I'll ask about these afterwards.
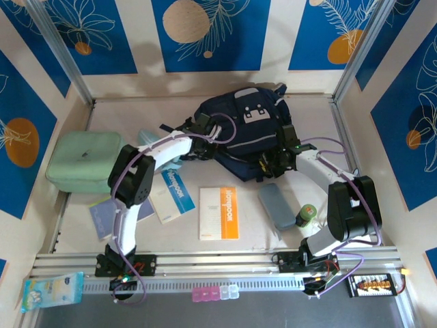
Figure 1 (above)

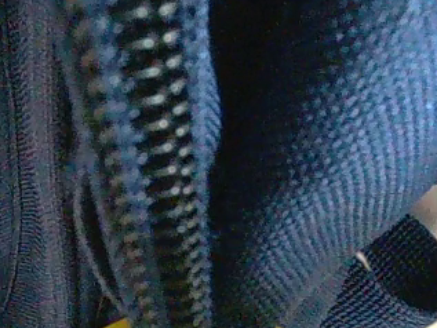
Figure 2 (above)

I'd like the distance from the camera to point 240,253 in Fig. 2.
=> approximately 2.5 inches
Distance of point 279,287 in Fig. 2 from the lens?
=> approximately 2.7 inches
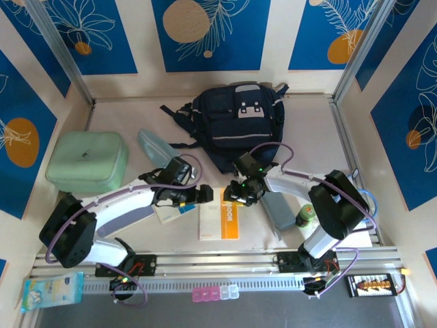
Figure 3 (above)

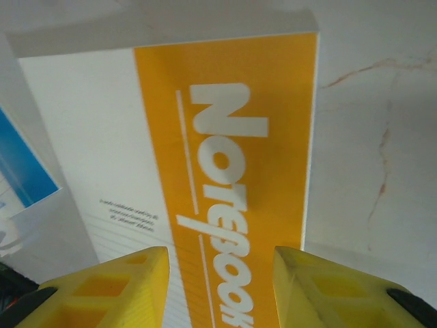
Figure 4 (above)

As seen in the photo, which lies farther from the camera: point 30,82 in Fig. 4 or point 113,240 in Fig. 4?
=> point 113,240 in Fig. 4
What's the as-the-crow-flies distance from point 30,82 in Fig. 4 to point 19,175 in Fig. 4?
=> approximately 3.4 inches
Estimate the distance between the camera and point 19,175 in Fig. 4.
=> approximately 7.4 inches
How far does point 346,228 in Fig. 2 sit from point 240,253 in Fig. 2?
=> approximately 0.5 inches
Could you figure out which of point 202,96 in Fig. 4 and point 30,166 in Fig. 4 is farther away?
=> point 30,166 in Fig. 4
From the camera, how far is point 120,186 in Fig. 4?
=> approximately 5.3 inches
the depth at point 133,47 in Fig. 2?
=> approximately 1.7 inches
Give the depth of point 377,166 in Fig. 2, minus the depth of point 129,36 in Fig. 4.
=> -1.2 inches
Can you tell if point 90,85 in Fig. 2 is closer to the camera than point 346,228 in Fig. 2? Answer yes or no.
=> yes
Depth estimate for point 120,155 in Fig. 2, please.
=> approximately 1.8 inches
